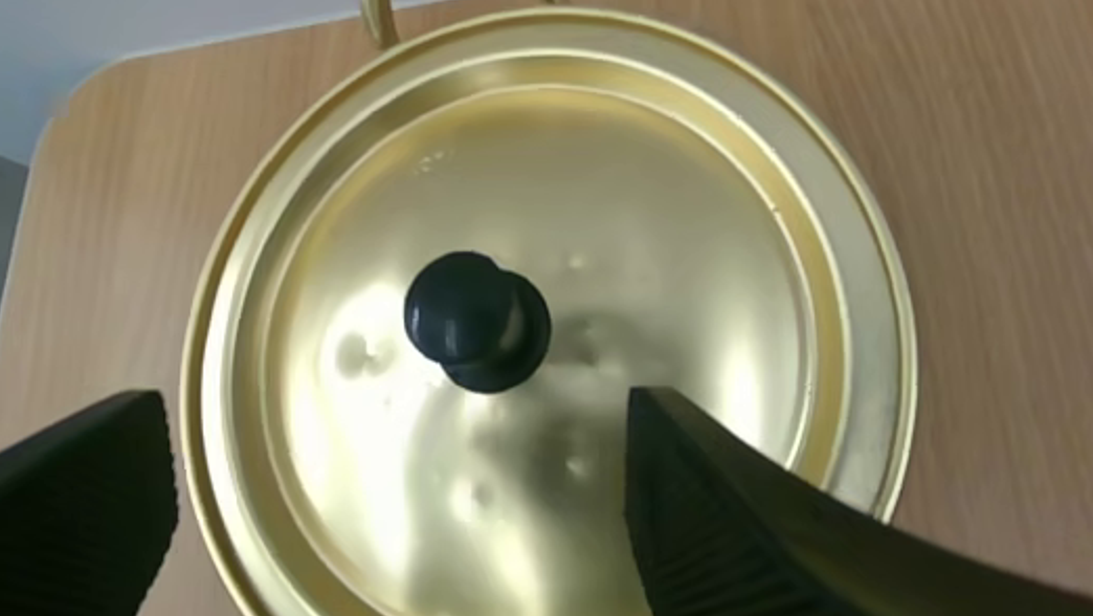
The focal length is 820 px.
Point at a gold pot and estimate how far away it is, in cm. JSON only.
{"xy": [880, 346], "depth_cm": 16.1}
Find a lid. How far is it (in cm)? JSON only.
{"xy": [660, 323], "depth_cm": 17.7}
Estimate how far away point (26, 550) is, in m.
0.08
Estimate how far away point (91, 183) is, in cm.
35.0
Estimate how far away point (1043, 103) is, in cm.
23.2
